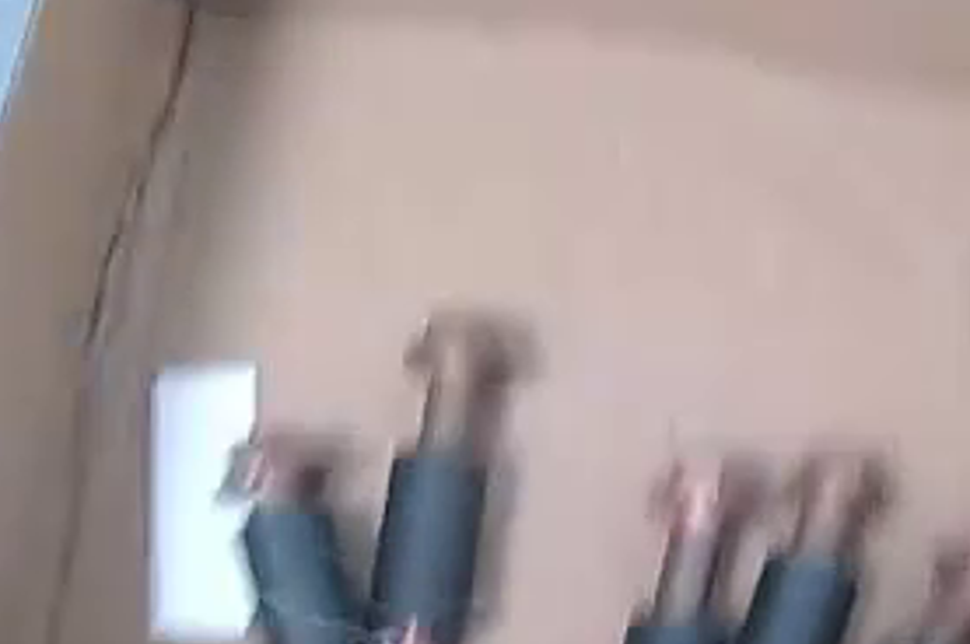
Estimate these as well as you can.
**Question:** Next: overall length of the white label at pixel (201, 404). In millimetres, please. Roughly is fine. Tell me briefly.
**Answer:** The actual length of the white label at pixel (201, 404) is close to 53 millimetres.

**Question:** To grasp the white label at pixel (201, 404), what opening width is needed in millimetres? Roughly is fine. Tell me briefly.
**Answer:** The real-world width of the white label at pixel (201, 404) is close to 16 millimetres.

